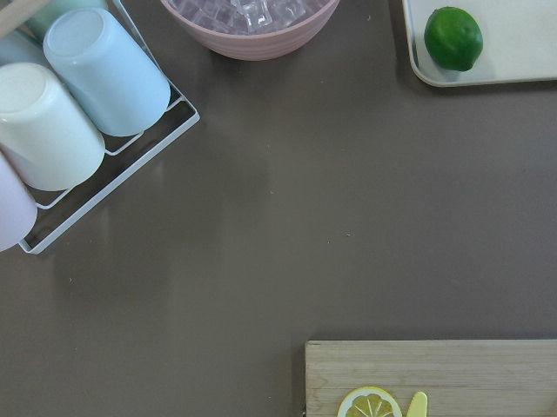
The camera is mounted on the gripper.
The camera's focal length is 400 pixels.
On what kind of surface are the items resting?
A smooth, brownish-grey countertop

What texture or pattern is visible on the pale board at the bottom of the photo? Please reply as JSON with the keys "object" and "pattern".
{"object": "board", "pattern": "wood grain"}

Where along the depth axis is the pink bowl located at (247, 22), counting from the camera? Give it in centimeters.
About 39.3 cm.

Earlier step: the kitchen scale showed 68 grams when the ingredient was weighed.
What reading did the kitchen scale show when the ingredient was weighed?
68 grams

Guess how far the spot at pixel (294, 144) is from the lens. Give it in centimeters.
About 43.7 cm.

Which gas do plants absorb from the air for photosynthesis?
Plants absorb carbon dioxide for photosynthesis.

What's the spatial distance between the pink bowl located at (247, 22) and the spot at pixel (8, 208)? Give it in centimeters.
About 26.9 cm.

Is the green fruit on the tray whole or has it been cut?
The green fruit is whole.

